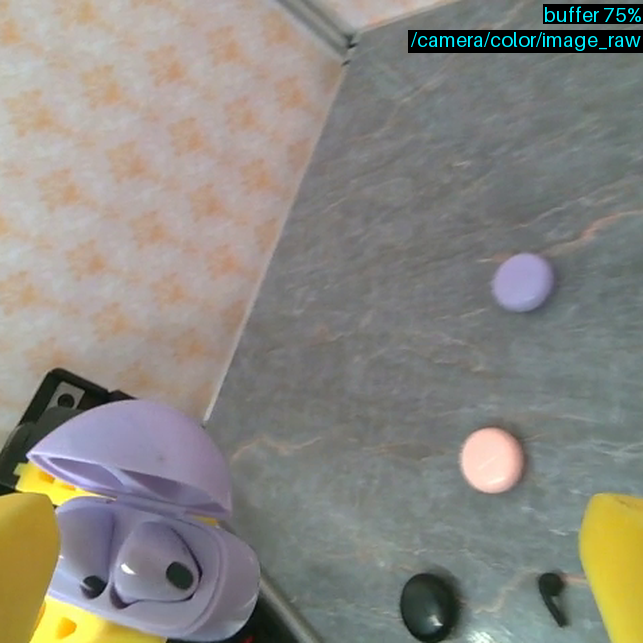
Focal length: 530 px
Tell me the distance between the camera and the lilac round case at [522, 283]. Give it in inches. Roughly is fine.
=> 17 inches.
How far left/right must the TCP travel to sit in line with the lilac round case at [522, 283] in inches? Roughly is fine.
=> 7 inches to the right.
